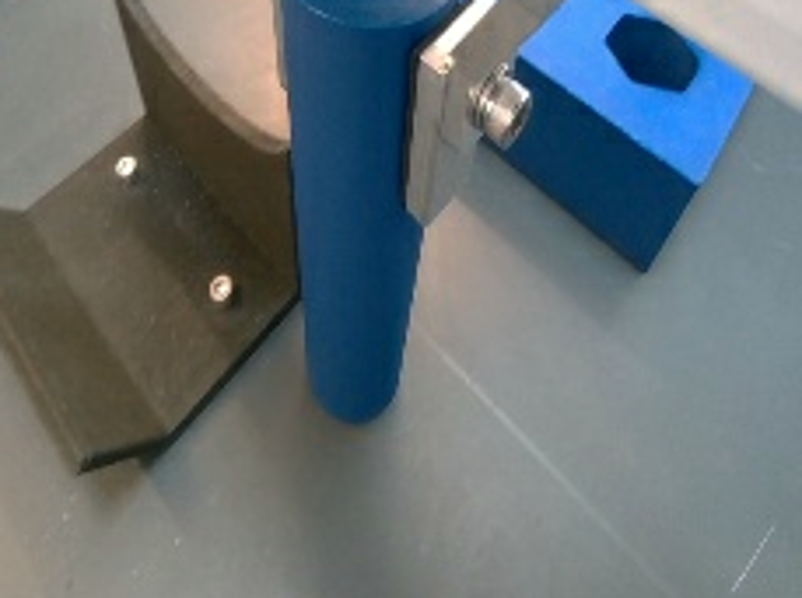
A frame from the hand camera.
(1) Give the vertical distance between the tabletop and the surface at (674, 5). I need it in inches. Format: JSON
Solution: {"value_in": 7.0}
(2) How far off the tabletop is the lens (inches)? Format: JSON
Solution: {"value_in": 8.5}
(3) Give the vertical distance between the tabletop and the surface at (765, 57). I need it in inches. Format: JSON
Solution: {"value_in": 7.0}
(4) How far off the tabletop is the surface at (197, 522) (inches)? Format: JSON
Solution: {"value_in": 0.0}
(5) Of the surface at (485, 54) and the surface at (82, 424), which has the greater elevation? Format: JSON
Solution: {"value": "surface at (485, 54)"}
